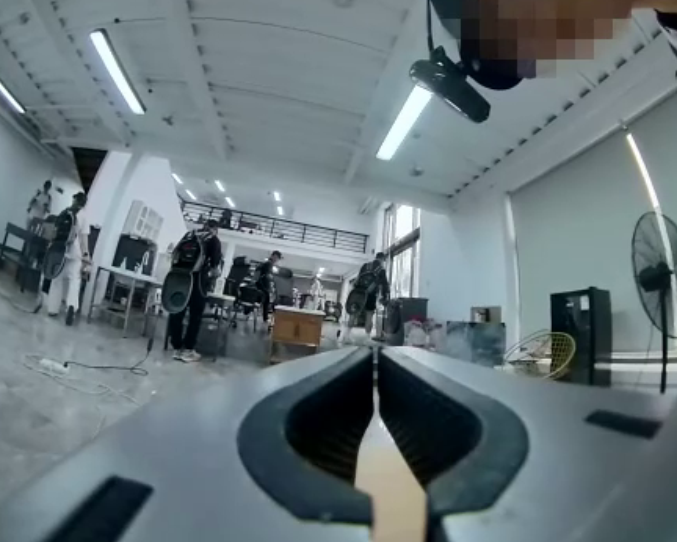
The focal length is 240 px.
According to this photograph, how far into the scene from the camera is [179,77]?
73.80 inches

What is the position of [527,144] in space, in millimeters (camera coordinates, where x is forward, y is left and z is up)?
(1983, -2218, 1432)

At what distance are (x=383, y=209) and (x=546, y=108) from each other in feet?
15.73

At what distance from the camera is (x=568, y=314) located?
1335 millimetres

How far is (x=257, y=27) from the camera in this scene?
1315mm

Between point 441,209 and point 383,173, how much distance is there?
1.22m

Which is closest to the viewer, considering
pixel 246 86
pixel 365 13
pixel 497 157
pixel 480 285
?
pixel 365 13

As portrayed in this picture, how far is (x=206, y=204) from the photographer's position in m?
6.54

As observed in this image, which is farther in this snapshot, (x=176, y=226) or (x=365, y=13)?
(x=176, y=226)

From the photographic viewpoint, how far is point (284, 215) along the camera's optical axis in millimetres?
6336

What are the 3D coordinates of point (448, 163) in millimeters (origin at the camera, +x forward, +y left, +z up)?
(2792, -1516, 1462)

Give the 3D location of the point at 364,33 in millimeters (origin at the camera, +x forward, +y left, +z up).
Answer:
(1287, -143, 1857)

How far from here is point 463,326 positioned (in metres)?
2.48

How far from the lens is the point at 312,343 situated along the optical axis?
2.83 metres

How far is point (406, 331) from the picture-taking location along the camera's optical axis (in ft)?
11.41

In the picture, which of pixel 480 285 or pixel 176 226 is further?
pixel 176 226

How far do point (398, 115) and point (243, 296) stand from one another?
3414 millimetres

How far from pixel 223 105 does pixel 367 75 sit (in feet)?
5.87

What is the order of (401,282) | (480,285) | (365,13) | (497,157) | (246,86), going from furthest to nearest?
(401,282), (480,285), (497,157), (246,86), (365,13)

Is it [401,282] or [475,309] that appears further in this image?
[401,282]

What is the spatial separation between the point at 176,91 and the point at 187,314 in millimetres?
2614

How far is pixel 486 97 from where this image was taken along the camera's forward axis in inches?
63.71

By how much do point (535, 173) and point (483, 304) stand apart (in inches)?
75.22
